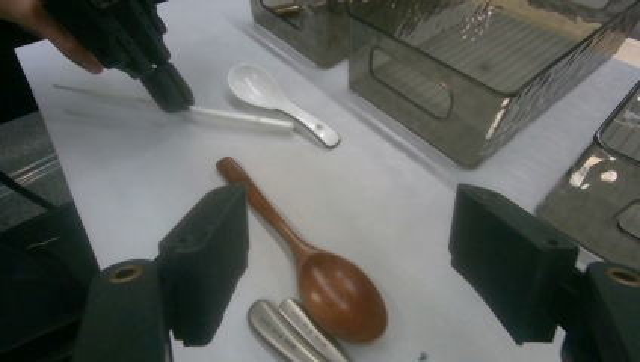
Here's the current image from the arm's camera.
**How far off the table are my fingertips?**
11.8 cm

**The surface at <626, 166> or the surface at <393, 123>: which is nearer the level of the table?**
The surface at <393, 123>

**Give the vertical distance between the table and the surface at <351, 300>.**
2.7 cm

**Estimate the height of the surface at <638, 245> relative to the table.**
3.0 cm

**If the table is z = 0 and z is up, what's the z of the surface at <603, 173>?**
6.2 cm

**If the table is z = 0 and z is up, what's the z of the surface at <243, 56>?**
0.0 cm

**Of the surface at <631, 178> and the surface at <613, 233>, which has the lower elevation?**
The surface at <613, 233>

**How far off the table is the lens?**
21.2 cm

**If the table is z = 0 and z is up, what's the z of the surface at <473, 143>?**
2.9 cm

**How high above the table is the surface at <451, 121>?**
3.8 cm

